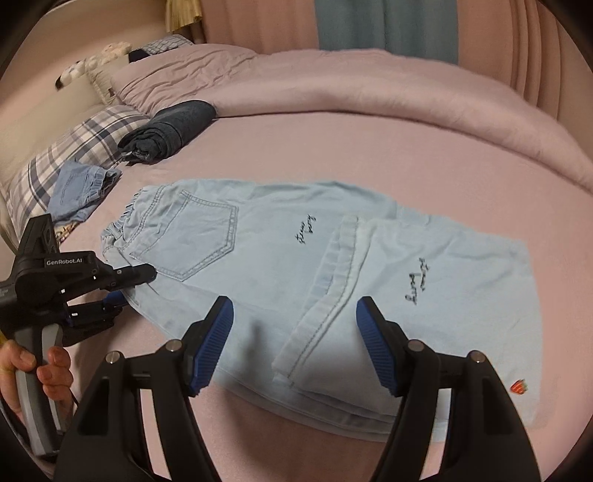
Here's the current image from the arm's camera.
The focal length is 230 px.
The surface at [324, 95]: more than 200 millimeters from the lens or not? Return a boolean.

true

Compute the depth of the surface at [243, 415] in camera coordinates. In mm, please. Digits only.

132

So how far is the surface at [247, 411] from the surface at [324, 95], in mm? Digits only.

562

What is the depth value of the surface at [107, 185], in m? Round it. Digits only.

0.41

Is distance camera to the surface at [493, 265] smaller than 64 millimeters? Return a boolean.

false

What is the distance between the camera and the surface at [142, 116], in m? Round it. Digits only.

0.60

